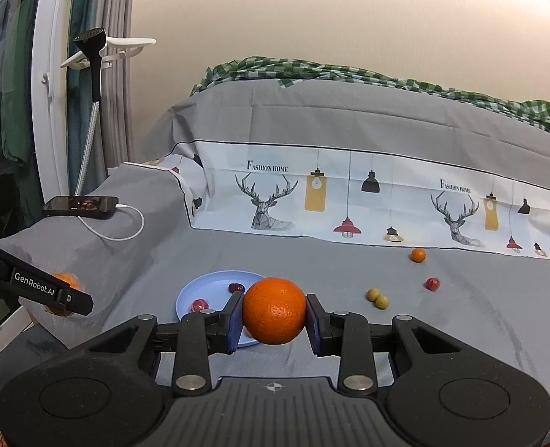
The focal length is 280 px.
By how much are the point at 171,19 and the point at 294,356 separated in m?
1.279

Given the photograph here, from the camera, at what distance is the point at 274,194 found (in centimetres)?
86.6

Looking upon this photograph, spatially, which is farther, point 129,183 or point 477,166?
point 477,166

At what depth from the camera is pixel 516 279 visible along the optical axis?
21.84 inches

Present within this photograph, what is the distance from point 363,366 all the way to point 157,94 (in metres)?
1.269

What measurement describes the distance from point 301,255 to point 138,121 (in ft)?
3.183

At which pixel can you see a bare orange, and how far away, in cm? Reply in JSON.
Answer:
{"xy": [273, 310], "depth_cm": 12.1}

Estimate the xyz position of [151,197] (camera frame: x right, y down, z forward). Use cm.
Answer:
(-28.7, -6.2, 61.5)

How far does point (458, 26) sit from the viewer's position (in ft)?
2.403

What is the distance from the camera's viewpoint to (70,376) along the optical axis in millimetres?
48

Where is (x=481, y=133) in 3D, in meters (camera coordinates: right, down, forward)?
(0.688, -0.308, 0.736)

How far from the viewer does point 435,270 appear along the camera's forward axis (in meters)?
0.620

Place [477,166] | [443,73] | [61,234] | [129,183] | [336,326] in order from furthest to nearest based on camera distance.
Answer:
1. [443,73]
2. [477,166]
3. [129,183]
4. [61,234]
5. [336,326]

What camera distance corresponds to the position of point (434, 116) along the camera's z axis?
76.3 cm

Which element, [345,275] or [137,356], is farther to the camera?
[345,275]

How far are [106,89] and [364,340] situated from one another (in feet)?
3.539

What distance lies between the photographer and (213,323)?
9.8 centimetres

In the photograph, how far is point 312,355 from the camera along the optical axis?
399mm
